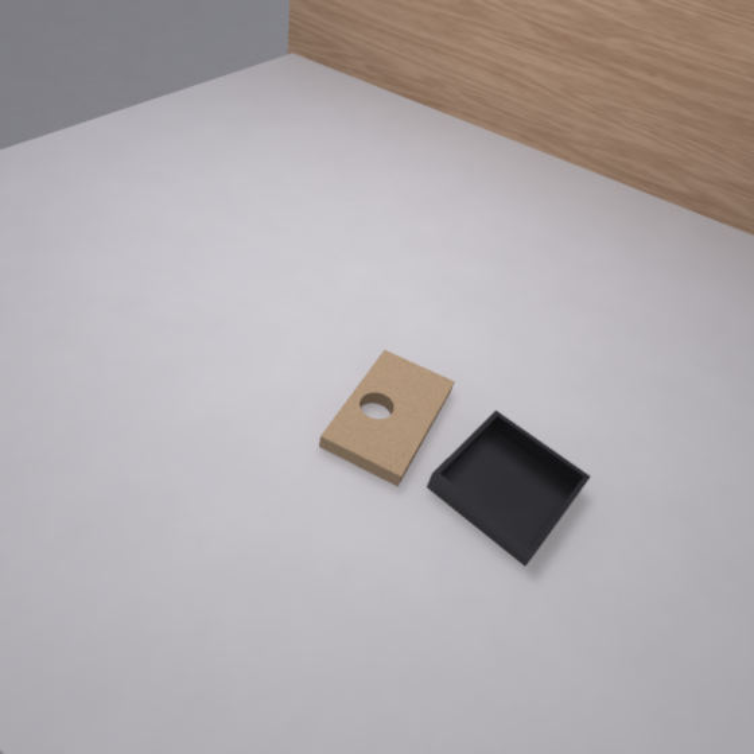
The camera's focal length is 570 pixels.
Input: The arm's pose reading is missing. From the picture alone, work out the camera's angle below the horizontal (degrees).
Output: about 46°
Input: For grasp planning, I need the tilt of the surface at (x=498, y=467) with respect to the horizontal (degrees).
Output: about 0°
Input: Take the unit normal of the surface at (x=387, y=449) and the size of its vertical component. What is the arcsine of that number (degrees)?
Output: about 90°
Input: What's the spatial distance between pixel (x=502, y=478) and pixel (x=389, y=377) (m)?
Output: about 0.141 meters
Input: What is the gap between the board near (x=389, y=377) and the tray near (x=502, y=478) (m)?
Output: about 0.021 meters
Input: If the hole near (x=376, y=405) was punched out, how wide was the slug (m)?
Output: about 0.032 meters
